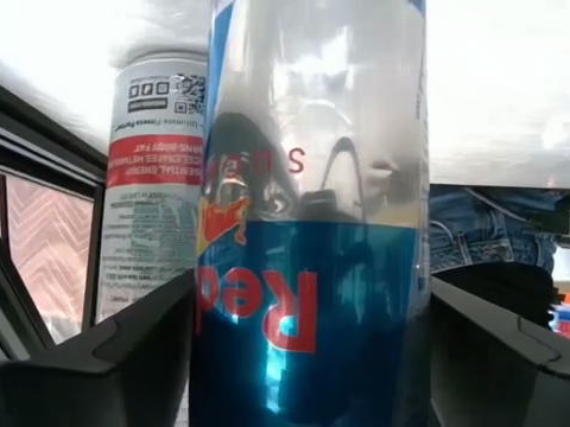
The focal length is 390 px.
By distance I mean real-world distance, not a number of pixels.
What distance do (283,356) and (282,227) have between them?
0.078 ft

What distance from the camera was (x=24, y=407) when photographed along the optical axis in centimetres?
3.7

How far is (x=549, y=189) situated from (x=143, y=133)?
1.231 ft

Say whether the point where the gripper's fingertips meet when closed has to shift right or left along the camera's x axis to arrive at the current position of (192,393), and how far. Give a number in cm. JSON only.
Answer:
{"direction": "left", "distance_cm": 2.3}

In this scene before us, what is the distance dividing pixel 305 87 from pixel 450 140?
0.617 ft

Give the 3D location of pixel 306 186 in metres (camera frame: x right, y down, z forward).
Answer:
(0.004, -0.005, 0.074)

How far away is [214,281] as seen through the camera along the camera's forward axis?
7.8cm

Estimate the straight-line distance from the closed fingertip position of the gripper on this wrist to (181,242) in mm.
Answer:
44

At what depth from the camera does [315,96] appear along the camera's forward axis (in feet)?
0.249

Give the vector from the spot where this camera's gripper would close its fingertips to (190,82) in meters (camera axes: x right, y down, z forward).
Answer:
(-0.037, -0.067, 0.027)

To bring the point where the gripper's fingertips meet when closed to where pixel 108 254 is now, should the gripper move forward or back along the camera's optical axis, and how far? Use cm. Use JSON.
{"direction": "forward", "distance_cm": 2.1}

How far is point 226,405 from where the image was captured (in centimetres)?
7.3

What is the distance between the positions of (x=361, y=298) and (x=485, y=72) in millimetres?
123

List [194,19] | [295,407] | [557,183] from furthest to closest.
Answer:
[557,183]
[194,19]
[295,407]

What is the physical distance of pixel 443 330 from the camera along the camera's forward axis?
8.4 centimetres

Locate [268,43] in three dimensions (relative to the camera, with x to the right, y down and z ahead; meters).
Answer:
(-0.003, -0.035, 0.078)

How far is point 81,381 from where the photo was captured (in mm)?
46

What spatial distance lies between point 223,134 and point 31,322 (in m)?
0.174

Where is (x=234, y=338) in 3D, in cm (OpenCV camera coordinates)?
(-1.0, 2.4, 7.4)

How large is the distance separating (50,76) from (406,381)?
177 mm

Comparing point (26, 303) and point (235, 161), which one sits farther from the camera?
point (26, 303)

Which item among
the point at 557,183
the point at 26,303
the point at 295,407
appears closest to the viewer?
the point at 295,407

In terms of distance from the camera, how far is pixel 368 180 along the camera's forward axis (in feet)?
0.247

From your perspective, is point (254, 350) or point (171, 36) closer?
point (254, 350)

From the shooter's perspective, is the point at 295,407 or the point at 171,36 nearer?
the point at 295,407

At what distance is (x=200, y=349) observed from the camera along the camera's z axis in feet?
0.261

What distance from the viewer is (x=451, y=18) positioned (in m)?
0.118
